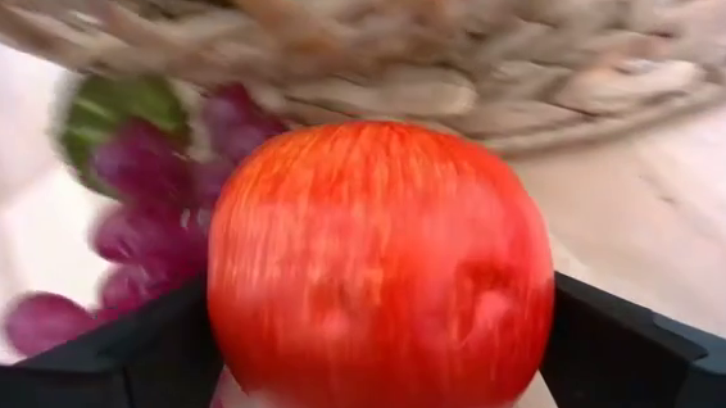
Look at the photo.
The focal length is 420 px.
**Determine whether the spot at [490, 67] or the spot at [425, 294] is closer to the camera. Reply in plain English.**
The spot at [425, 294] sits closer.

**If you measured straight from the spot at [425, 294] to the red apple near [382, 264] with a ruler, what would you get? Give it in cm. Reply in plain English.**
Looks like 0.8 cm.

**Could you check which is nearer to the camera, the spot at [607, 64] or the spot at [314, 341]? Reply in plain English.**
The spot at [314, 341], I think.

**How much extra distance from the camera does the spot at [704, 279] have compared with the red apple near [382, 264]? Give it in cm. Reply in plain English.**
Something like 6.1 cm.

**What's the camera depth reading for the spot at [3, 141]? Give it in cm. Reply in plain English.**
I'd say 19.7 cm.

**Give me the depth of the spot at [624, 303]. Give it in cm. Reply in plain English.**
It's 8.2 cm away.

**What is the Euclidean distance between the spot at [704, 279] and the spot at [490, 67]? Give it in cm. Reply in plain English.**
Roughly 9.2 cm.

